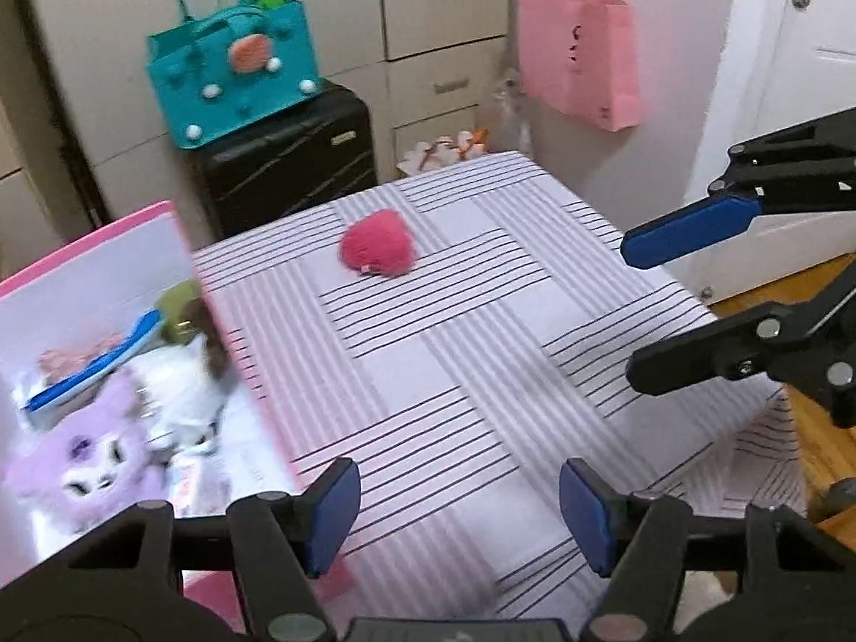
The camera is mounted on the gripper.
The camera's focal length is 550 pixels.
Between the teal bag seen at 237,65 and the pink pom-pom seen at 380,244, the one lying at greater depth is the teal bag.
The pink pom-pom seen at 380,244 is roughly 0.061 m across.
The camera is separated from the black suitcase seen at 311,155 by 0.967 m.
